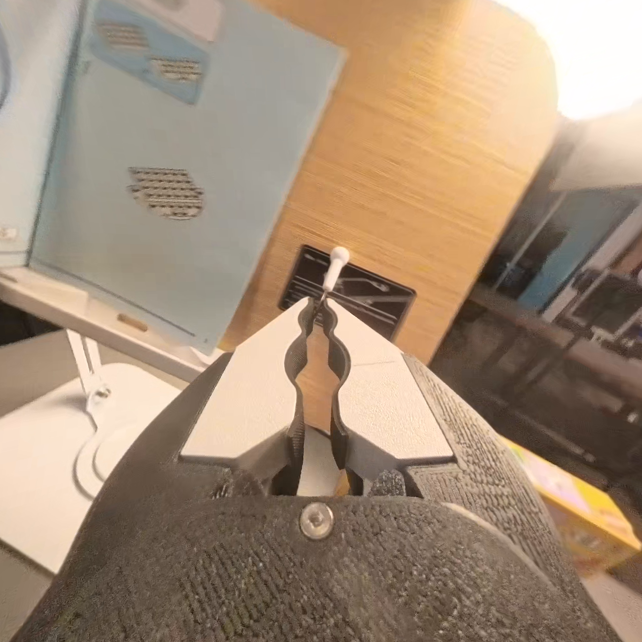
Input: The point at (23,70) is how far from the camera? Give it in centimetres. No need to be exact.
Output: 14 cm
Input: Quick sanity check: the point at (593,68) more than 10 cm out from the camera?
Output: yes
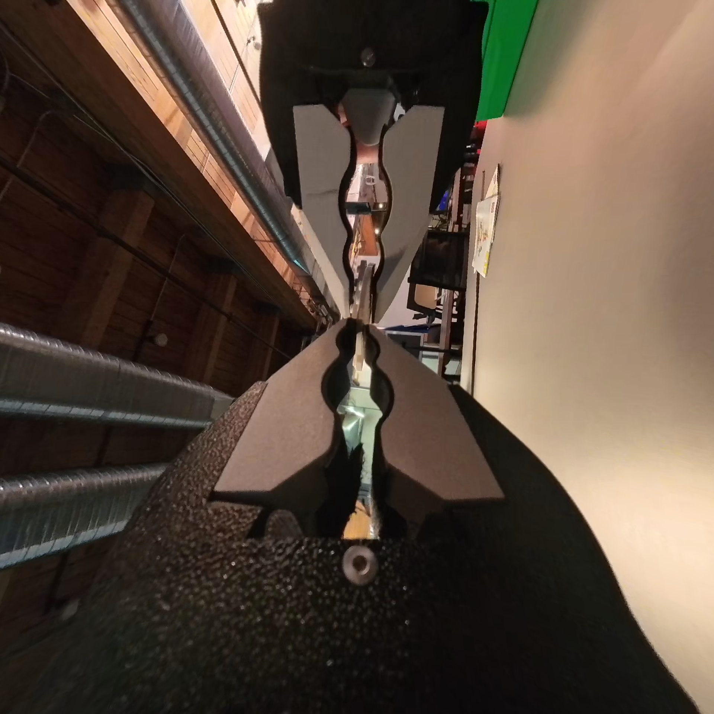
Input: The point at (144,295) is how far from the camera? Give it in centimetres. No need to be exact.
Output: 285 cm
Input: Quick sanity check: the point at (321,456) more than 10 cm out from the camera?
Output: no
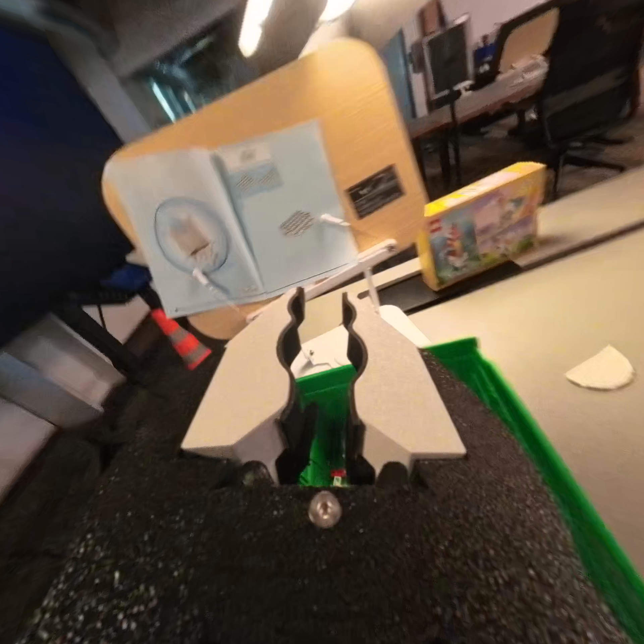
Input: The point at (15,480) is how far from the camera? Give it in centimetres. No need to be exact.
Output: 176 cm
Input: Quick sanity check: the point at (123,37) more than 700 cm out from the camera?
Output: no
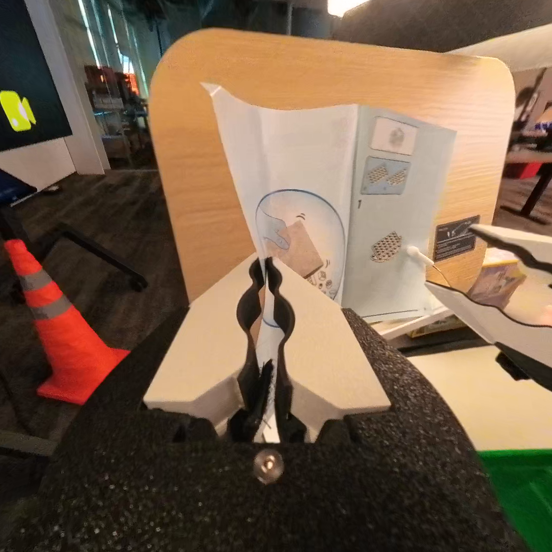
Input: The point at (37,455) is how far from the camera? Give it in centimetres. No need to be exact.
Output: 79 cm
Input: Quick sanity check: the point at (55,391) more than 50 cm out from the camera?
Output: yes
